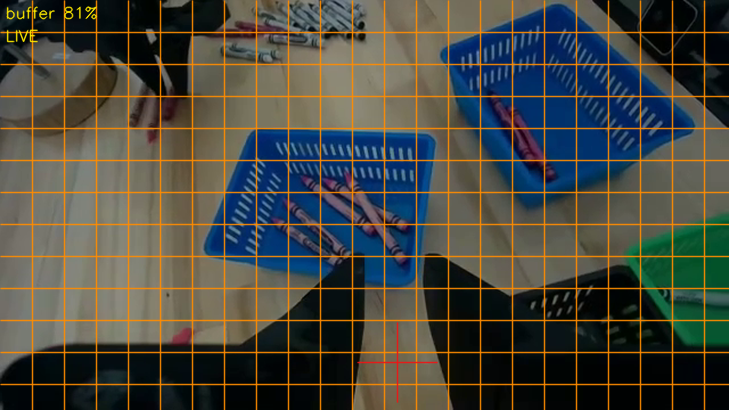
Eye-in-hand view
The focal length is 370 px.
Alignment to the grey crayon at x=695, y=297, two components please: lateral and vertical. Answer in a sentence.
Shift it 19.9 centimeters to the right and 7.8 centimeters down.

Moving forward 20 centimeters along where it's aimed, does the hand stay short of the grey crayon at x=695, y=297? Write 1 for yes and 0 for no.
0

